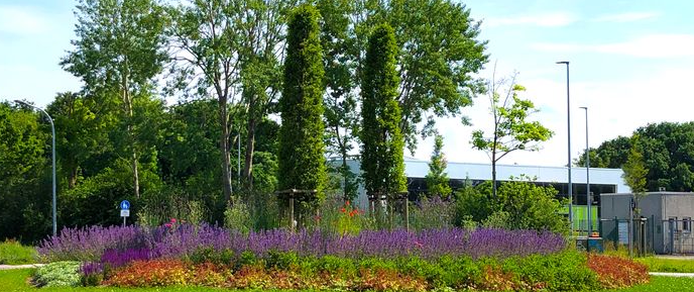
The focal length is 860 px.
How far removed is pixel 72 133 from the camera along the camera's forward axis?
51029 mm

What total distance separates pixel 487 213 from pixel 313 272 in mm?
10316

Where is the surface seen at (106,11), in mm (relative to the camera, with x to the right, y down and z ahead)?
(-12500, -6970, 44757)

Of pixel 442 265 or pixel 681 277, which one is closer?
pixel 442 265

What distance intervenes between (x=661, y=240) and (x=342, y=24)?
19.7 metres

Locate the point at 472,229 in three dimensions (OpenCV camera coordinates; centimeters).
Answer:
(291, 194, 1992)

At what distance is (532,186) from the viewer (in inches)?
1013

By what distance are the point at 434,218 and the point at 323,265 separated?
5.27 metres

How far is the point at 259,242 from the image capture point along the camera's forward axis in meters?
17.0

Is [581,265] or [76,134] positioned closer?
[581,265]

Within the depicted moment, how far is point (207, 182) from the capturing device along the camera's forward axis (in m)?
43.9

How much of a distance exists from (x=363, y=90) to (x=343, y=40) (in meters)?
15.8

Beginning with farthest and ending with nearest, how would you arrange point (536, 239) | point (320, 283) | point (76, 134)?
point (76, 134)
point (536, 239)
point (320, 283)

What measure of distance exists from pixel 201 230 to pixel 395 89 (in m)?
7.57

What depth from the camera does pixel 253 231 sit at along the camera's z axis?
59.4ft

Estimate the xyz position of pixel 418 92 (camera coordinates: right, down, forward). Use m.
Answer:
(3.24, -2.43, 39.12)

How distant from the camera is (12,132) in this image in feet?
177

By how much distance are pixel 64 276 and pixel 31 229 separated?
112 feet

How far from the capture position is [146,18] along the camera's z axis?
3987cm

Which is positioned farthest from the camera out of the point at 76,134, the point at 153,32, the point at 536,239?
the point at 76,134

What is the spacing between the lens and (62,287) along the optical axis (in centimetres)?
1674

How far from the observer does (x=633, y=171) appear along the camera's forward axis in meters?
47.2

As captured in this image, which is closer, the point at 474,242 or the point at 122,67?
the point at 474,242
